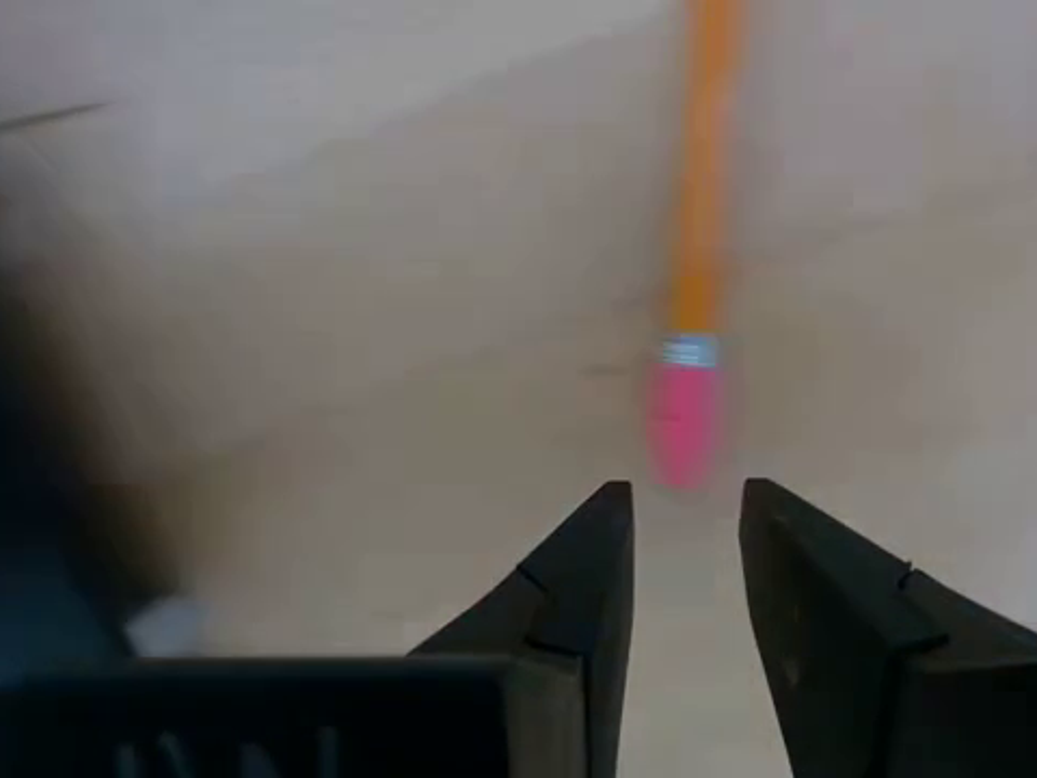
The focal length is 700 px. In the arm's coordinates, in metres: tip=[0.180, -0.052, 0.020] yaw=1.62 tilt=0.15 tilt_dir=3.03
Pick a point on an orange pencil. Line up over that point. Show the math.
Orange pencil: pixel (685, 381)
Spot straight below the gripper: (664, 462)
Gap right in the picture ~ 0.004 m
Gap up in the picture ~ 0.017 m
Picture right, in the arm's axes = (cos(yaw), sin(yaw)) = (cos(1.62), sin(1.62)) = (-0.049, 0.999)
Picture up, in the arm's axes = (-sin(yaw), cos(yaw)) = (-0.999, -0.049)
Move = gap right * picture right + gap up * picture up = 0.004 * (-0.049, 0.999) + 0.017 * (-0.999, -0.049) = (-0.017, 0.003) m
Goal = tip + move = (0.180, -0.052) + (-0.017, 0.003) = (0.163, -0.049) m
Distance to move = sqrt((-0.017)**2 + 0.003**2) = 0.017 m
Lined up already (within 0.02 m)? 0.017 < 0.02, so yes
